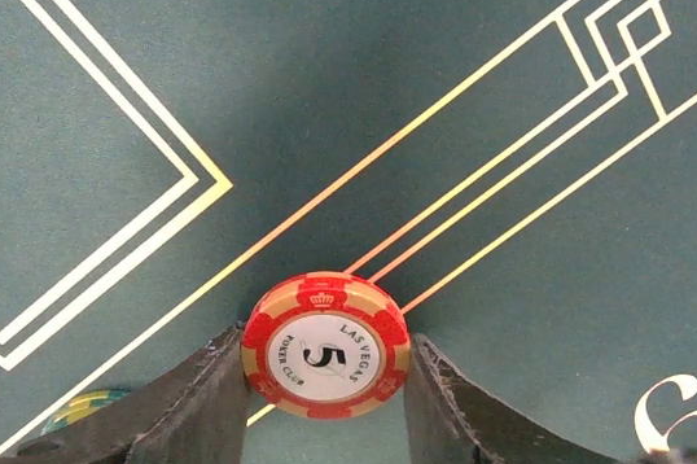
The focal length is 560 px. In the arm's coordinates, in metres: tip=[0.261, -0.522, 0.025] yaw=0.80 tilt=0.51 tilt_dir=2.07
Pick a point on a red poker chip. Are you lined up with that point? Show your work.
Red poker chip: at (324, 345)
Where the gripper would land: (326, 342)
Error right in the picture ≈ -0.001 m
Error up in the picture ≈ 0.007 m
Picture right, in the arm's axes = (cos(yaw), sin(yaw)) = (cos(0.80), sin(0.80)) = (0.697, 0.717)
Picture up, in the arm's axes = (-sin(yaw), cos(yaw)) = (-0.717, 0.697)
Move = error right × picture right + error up × picture up = -0.001 × (0.697, 0.717) + 0.007 × (-0.717, 0.697) = (-0.006, 0.004) m
Target = tip + move = (0.261, -0.522) + (-0.006, 0.004) = (0.255, -0.518) m
Length of the move = √((-0.006)² + 0.004²) = 0.007 m
Lined up (within 0.02 m)? 0.007 < 0.02, so yes
